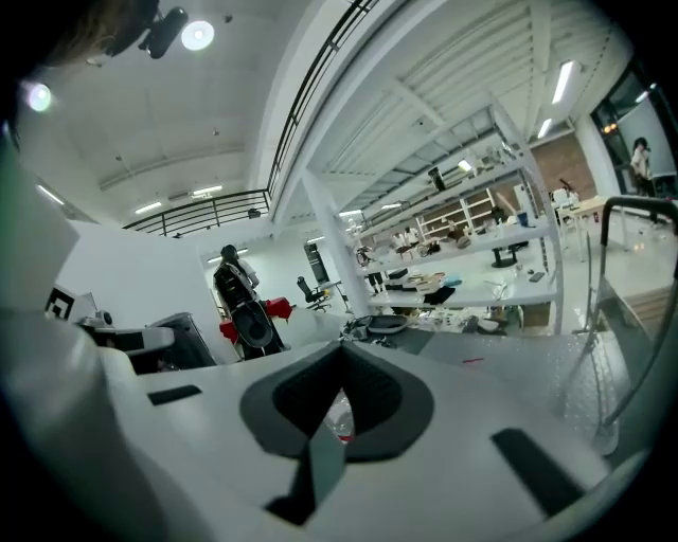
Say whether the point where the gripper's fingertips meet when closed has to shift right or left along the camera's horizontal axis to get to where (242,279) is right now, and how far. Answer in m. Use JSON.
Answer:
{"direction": "left", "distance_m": 0.967}

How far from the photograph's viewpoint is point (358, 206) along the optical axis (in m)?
2.166

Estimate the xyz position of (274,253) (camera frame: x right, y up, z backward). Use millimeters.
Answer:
(-2274, 402, -5199)

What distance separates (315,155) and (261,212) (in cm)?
384.4

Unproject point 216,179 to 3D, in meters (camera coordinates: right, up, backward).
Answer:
(-5.013, 3.449, -4.984)

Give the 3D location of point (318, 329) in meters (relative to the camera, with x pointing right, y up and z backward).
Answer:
(-0.394, -1.091, -2.575)

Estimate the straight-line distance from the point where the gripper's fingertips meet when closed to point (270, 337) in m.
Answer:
1.597

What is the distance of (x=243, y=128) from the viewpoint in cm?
347.4

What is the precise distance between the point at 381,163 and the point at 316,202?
2.001 metres

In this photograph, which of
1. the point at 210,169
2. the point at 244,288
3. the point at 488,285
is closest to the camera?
the point at 488,285

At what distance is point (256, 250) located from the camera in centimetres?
489.6

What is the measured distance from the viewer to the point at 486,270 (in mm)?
2575

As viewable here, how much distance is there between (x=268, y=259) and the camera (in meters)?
5.047

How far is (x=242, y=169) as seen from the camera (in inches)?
204.87

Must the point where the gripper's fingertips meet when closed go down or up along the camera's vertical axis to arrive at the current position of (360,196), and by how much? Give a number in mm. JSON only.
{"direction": "up", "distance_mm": 856}

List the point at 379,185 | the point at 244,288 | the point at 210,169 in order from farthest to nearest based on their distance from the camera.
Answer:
the point at 210,169 > the point at 379,185 > the point at 244,288

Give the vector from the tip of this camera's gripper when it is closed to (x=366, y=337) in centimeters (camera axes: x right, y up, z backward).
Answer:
(27.9, -75.4, -158.5)

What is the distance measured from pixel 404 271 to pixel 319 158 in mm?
1890

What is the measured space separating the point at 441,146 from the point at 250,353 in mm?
2800

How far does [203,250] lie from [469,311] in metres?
5.204

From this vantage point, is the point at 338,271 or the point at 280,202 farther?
the point at 280,202

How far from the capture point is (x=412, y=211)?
1.191m

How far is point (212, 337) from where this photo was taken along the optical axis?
187.7 centimetres

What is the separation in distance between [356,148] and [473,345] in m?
2.937

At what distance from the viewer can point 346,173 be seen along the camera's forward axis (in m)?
3.042

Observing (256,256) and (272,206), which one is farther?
(256,256)
